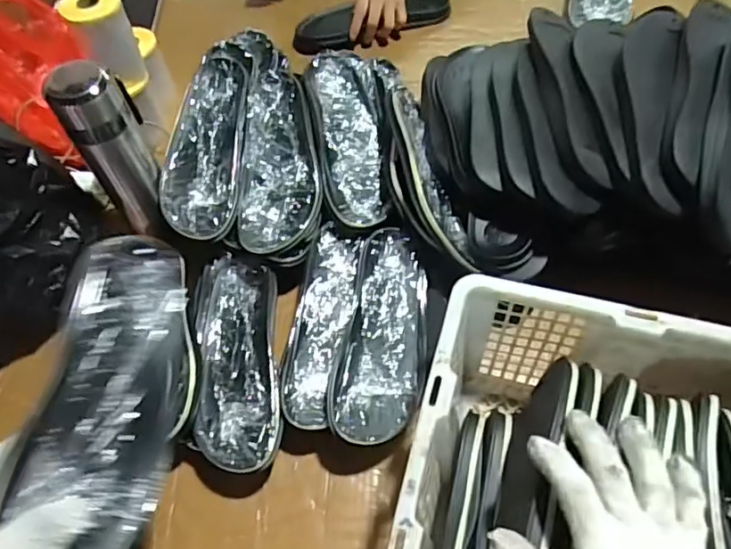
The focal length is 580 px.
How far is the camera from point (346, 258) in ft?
2.140

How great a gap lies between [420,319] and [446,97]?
0.287 metres

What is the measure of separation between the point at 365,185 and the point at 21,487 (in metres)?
0.452

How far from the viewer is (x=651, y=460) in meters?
0.394

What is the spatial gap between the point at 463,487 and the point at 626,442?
0.150 m

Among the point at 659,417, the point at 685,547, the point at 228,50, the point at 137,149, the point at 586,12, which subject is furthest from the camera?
the point at 586,12

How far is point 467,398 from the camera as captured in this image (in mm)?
622

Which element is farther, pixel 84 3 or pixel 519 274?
pixel 84 3

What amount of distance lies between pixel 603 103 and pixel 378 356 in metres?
0.351

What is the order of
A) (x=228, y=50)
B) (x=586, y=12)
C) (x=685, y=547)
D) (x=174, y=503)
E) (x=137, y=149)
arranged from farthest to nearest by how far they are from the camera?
(x=586, y=12) → (x=228, y=50) → (x=137, y=149) → (x=174, y=503) → (x=685, y=547)

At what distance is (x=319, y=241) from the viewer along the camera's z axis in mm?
658

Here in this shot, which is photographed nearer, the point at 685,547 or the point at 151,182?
the point at 685,547

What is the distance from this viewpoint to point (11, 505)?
33.9 cm

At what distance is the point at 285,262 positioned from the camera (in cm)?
67.2

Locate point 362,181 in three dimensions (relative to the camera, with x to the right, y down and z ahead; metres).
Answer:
(-0.004, -0.109, 0.677)

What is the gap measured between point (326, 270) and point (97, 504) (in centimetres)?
33.7

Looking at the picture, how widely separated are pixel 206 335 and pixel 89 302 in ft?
0.796

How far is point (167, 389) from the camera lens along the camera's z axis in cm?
42.0

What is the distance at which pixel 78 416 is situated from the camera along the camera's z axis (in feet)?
1.223

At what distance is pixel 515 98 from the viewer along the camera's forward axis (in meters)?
0.647

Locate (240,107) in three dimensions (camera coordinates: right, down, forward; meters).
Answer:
(-0.152, -0.202, 0.701)

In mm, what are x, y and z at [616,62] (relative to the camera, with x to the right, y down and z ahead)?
(270, -227, 622)

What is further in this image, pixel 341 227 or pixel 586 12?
pixel 586 12
